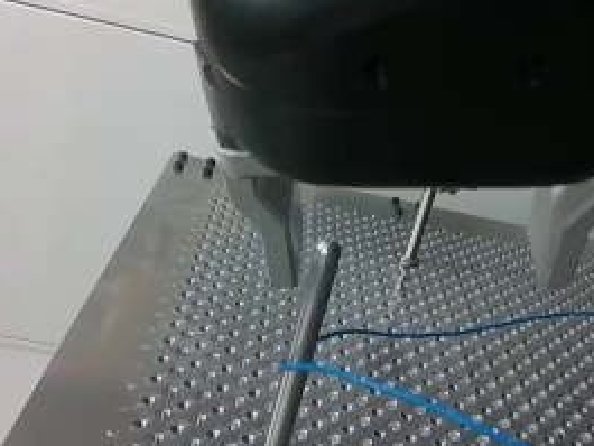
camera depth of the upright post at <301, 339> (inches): 11.8
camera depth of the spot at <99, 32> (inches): 46.9
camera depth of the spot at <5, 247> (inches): 53.9
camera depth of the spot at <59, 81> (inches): 48.3
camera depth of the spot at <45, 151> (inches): 50.5
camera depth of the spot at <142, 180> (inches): 51.5
